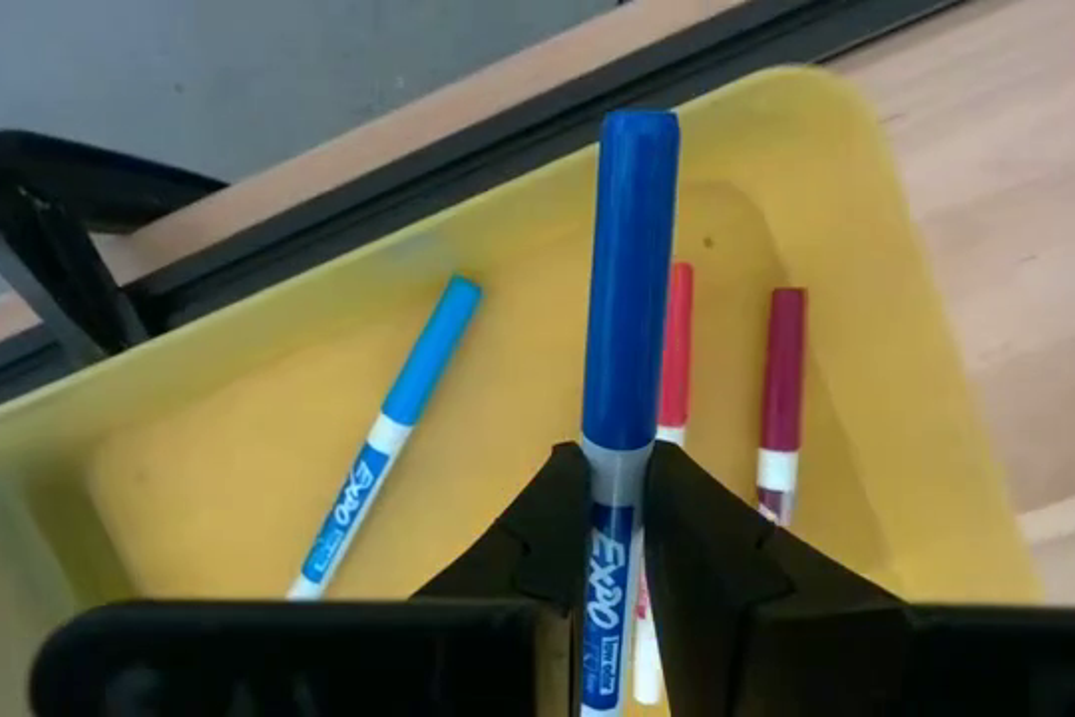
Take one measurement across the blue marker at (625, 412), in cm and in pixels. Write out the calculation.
Actual size ≈ 1.1 cm
Opposite edges: (584, 410), (656, 415)
Size in pixels = sqrt((656 - 584)^2 + (415 - 410)^2) = 72 px
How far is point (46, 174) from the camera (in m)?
0.174
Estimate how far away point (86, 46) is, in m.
0.916
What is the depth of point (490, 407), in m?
0.198
